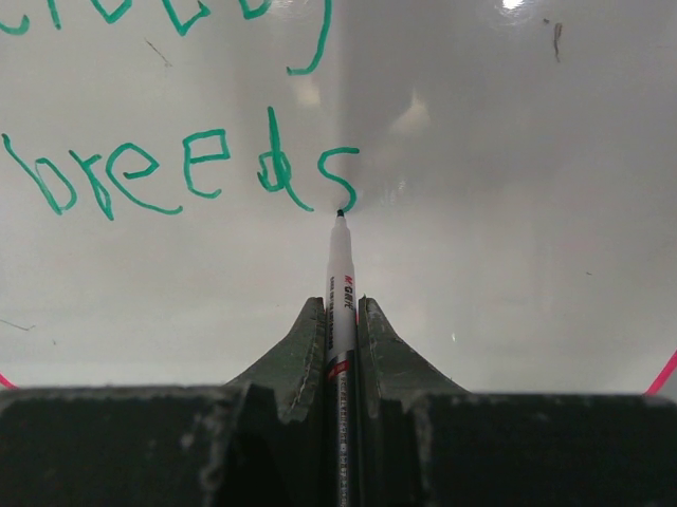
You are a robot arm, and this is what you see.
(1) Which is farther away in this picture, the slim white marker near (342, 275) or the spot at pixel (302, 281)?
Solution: The spot at pixel (302, 281).
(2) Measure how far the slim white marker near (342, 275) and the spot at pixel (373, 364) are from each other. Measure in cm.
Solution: Roughly 5.5 cm.
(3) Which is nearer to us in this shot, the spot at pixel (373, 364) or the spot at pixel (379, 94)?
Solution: The spot at pixel (373, 364).
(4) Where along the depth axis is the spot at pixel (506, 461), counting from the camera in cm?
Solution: Roughly 3.1 cm.
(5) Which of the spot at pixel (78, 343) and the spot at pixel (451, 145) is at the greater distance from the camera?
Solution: The spot at pixel (78, 343).
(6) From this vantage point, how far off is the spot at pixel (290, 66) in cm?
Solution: Roughly 15.5 cm.
